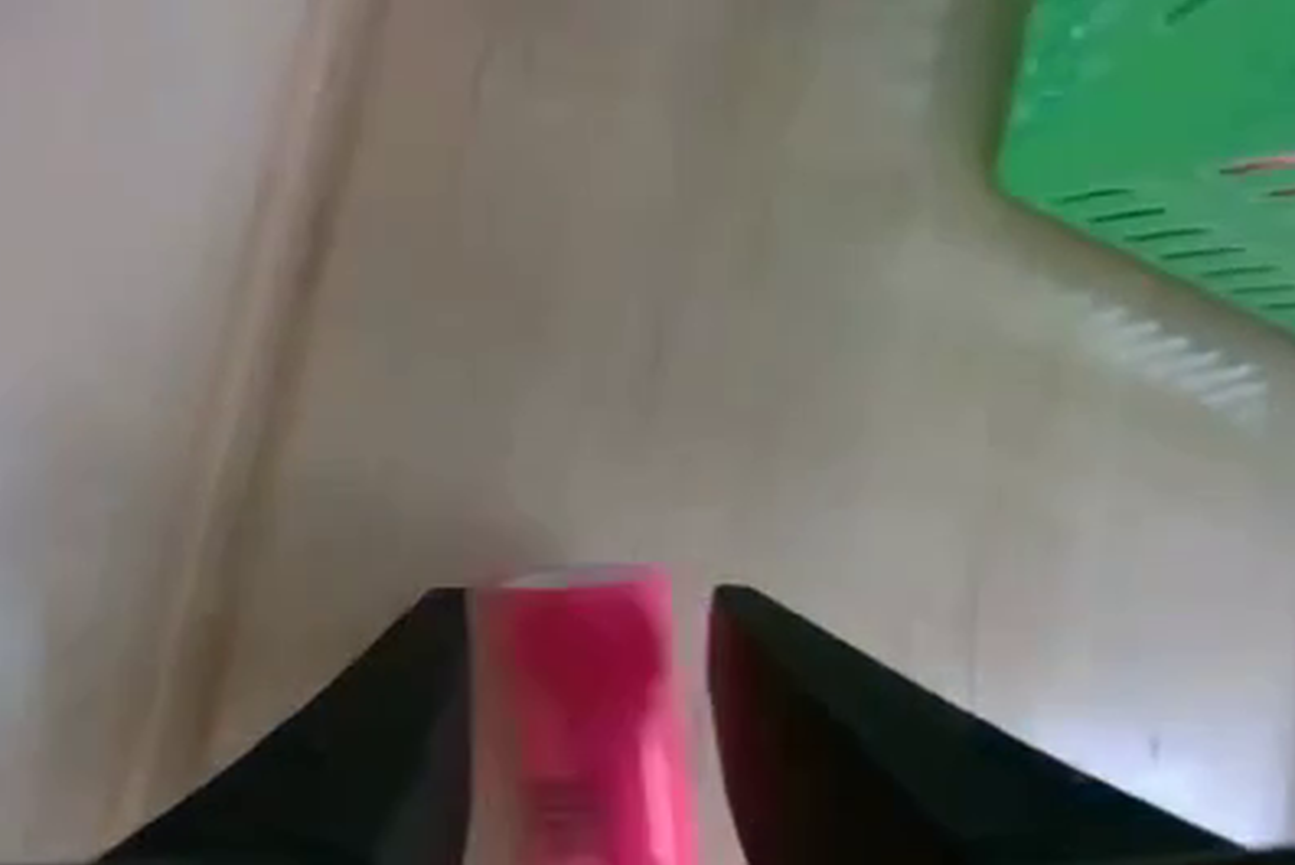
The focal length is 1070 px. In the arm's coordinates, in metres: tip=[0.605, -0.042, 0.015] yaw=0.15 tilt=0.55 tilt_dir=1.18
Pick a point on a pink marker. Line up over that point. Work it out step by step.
Pink marker: at (575, 638)
Going straight down, the gripper lands at: (613, 640)
Gap right in the picture ≈ -0.004 m
Gap up in the picture ≈ 0.000 m
Picture right, in the arm's axes = (cos(yaw), sin(yaw)) = (cos(0.15), sin(0.15)) = (0.989, 0.149)
Picture up, in the arm's axes = (-sin(yaw), cos(yaw)) = (-0.149, 0.989)
Move = gap right * picture right + gap up * picture up = -0.004 * (0.989, 0.149) + 0.000 * (-0.149, 0.989) = (-0.004, -0.001) m
Target = tip + move = (0.605, -0.042) + (-0.004, -0.001) = (0.601, -0.043) m
Distance to move = sqrt((-0.004)^2 + (-0.001)^2) = 0.004 m
Already lined up (within 0.02 m)? 0.004 < 0.02, so yes
